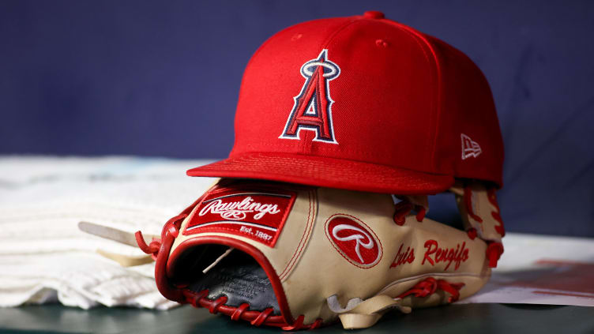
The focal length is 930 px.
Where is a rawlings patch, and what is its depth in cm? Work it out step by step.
Position in the image: (243, 213)
Edge pixels: (190, 218), (290, 210)
Apparent span = √((290 − 190)² + (218 − 210)²) = 100 px
Physical span ≈ 6.5 cm
Depth = focal length × physical span ÷ apparent span = 930 × 6.5 ÷ 100 = 60.5 cm
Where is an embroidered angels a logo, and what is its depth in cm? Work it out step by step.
Position in the image: (313, 101)
Edge pixels: (298, 139), (325, 49)
Apparent span = √((325 − 298)² + (139 − 49)²) = 94 px
Physical span ≈ 6.6 cm
Depth = focal length × physical span ÷ apparent span = 930 × 6.6 ÷ 94 = 65.3 cm
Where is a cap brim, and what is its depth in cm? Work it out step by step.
Position in the image: (325, 172)
Edge pixels: (189, 170), (453, 182)
Apparent span = √((453 − 189)² + (182 − 170)²) = 264 px
Physical span ≈ 17.8 cm
Depth = focal length × physical span ÷ apparent span = 930 × 17.8 ÷ 264 = 62.7 cm
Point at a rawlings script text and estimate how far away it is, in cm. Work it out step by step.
Position in the image: (239, 209)
Edge pixels: (200, 210), (279, 209)
Apparent span = √((279 − 200)² + (210 − 209)²) = 79 px
Physical span ≈ 5.2 cm
Depth = focal length × physical span ÷ apparent span = 930 × 5.2 ÷ 79 = 61.2 cm
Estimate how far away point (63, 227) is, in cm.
80.9
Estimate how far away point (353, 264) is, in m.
0.613
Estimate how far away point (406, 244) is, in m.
0.650
